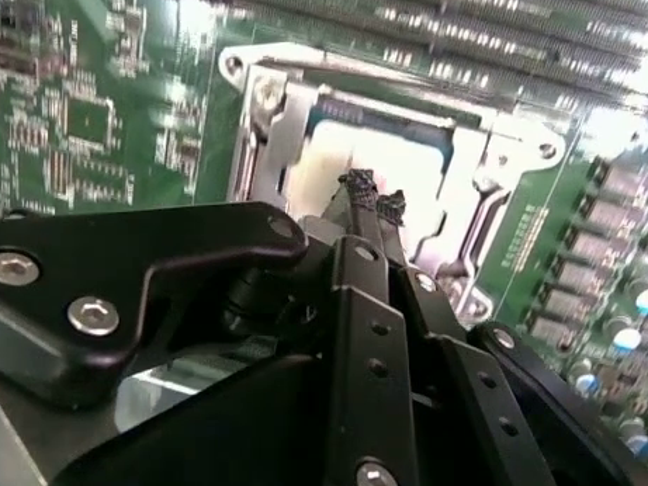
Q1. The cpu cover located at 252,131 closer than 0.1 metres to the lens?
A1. No

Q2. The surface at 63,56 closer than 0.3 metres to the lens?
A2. Yes

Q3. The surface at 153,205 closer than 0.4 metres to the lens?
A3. Yes

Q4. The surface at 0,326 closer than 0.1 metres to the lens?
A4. Yes

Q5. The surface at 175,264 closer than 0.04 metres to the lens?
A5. No

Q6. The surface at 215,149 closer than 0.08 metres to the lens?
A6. No

